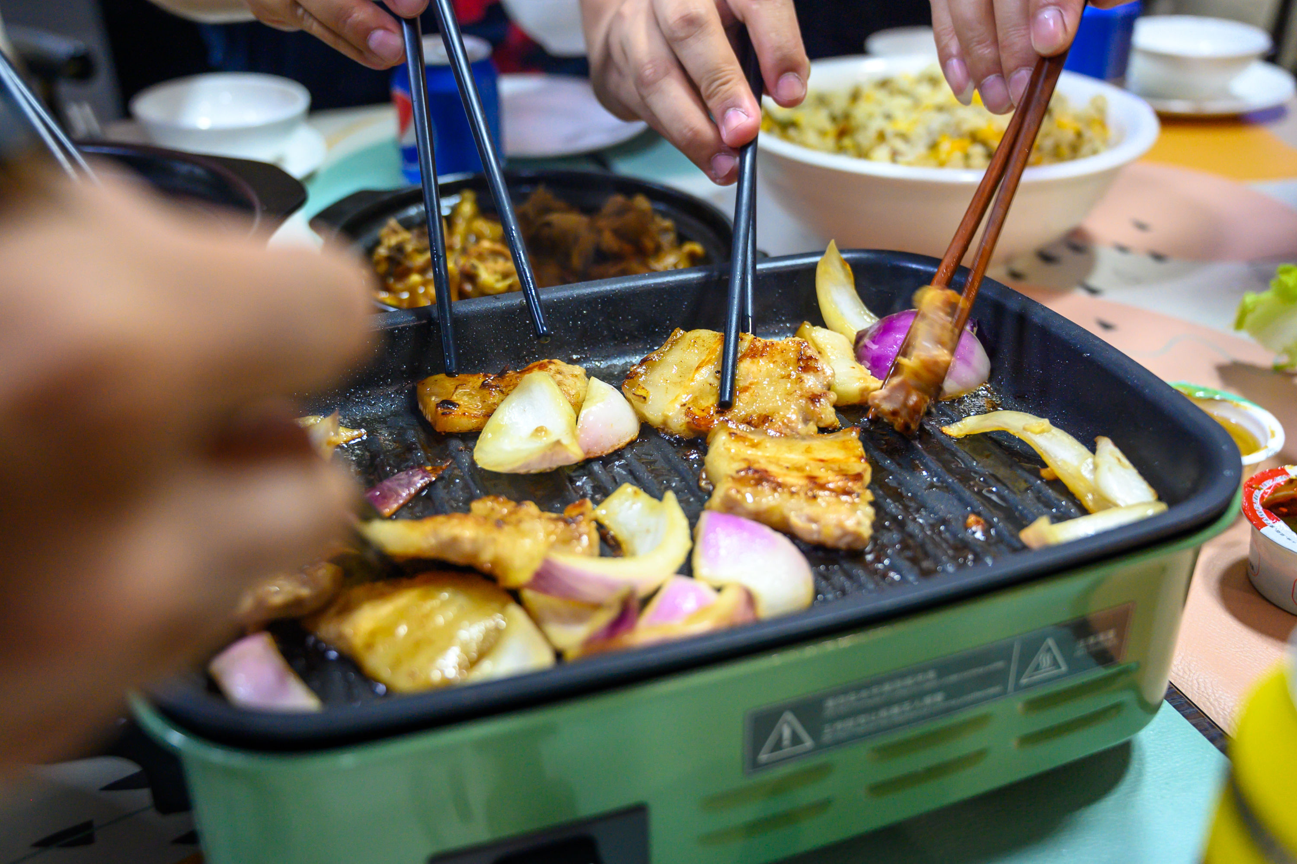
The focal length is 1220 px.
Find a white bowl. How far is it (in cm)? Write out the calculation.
Location: (944, 192)
Edges: (765, 184), (1151, 145)
Size in the image = √((1151 - 765)² + (184 - 145)²) = 388 px
True size ≈ 20.1 cm
Distance from the camera = focal length × true size / size in the image = 1220 × 20.1 / 388 = 63.2 cm
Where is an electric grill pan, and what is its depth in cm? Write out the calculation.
Location: (654, 462)
Edges: (164, 696), (1206, 415)
Size in the image = √((1206 - 164)² + (696 - 415)²) = 1079 px
True size ≈ 37.9 cm
Distance from the camera = focal length × true size / size in the image = 1220 × 37.9 / 1079 = 42.9 cm
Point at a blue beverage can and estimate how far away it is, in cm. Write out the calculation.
Location: (446, 109)
Edges: (416, 183), (464, 36)
Size in the image = √((464 - 416)² + (183 - 36)²) = 155 px
True size ≈ 9.8 cm
Distance from the camera = focal length × true size / size in the image = 1220 × 9.8 / 155 = 77.1 cm
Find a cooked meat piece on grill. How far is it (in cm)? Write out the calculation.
Location: (490, 537)
Edges: (368, 537), (597, 535)
Size in the image = √((597 - 368)² + (537 - 535)²) = 229 px
True size ≈ 6.9 cm
Distance from the camera = focal length × true size / size in the image = 1220 × 6.9 / 229 = 36.8 cm
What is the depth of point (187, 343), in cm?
24.9
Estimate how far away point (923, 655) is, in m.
0.34
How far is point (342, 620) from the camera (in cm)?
36.6
